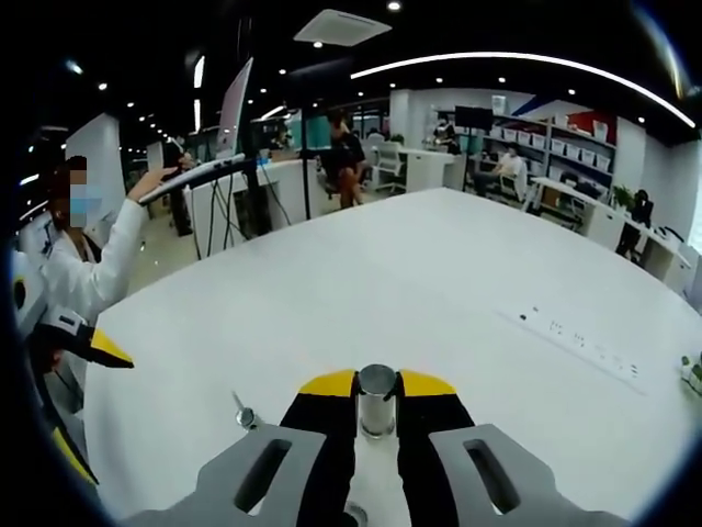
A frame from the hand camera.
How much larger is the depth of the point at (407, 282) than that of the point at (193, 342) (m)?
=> roughly 0.11 m
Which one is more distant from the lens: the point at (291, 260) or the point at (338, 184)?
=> the point at (338, 184)
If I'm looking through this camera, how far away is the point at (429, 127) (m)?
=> roughly 4.79 m
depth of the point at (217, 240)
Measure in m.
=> roughly 1.63 m
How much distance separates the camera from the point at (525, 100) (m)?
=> roughly 3.11 m
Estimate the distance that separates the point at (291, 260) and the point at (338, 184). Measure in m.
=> roughly 1.92 m
